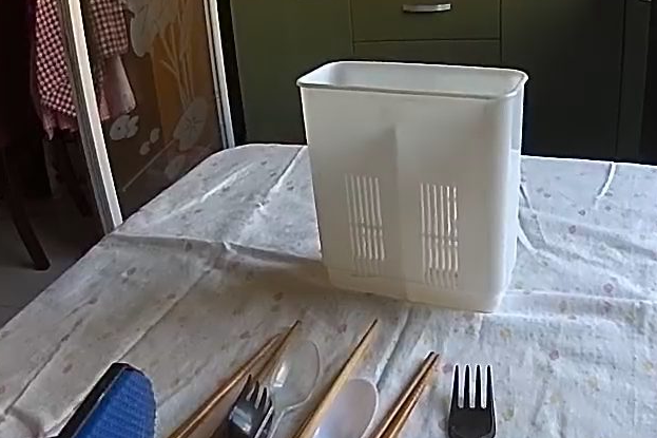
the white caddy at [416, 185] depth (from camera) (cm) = 41.6
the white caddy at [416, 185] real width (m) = 0.141
